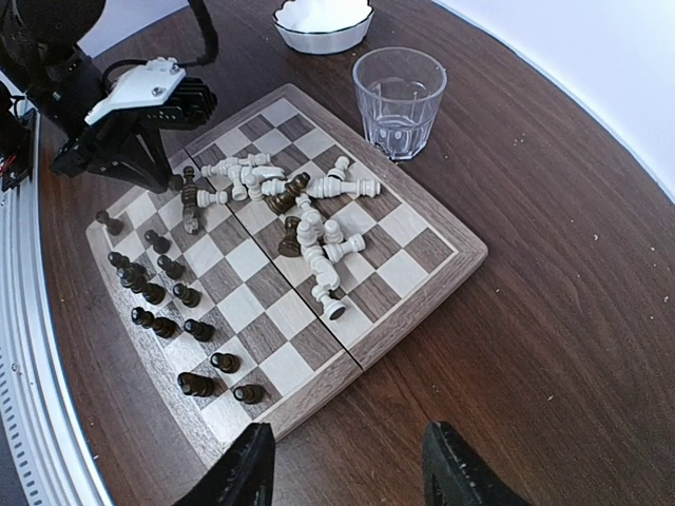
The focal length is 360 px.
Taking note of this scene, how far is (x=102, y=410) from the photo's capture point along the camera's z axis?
10.34 inches

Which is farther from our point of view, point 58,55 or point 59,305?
point 59,305

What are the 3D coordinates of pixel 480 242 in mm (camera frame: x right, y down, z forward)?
(116, -6, 286)

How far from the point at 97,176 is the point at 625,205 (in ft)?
2.12

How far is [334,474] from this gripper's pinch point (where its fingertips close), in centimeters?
18.9

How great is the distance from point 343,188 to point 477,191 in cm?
13.7

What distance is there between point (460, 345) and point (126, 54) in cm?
69.9

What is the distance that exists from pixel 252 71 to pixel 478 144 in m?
0.31

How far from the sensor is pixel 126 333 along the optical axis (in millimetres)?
294

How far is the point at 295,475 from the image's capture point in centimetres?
24.0

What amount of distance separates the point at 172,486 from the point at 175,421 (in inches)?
2.37

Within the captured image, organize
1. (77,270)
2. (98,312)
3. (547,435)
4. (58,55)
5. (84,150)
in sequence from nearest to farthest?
1. (58,55)
2. (84,150)
3. (547,435)
4. (98,312)
5. (77,270)

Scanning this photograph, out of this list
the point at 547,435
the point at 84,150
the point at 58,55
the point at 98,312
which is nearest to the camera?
the point at 58,55

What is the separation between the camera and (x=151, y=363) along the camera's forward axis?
0.26m

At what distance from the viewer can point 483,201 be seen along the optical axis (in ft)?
1.08

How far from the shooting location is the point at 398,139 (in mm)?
323

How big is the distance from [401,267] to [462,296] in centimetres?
6.3

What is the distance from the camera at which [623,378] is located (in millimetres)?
247

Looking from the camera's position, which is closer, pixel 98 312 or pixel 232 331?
pixel 232 331

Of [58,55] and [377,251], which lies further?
[377,251]

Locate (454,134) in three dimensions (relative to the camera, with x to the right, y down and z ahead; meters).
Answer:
(0.122, -0.127, 0.368)

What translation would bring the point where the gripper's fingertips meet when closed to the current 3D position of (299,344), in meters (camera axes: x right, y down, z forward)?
(-0.034, 0.015, 0.167)

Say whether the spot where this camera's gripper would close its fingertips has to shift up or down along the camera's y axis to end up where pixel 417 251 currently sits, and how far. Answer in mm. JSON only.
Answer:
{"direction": "up", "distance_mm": 53}

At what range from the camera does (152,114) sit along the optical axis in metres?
0.20

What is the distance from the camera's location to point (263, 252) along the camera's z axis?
11.55 inches

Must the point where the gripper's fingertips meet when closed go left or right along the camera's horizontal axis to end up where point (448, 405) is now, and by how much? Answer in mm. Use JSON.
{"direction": "right", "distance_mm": 82}

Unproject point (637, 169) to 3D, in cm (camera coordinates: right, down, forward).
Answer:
(37.7, -10.3, 34.2)
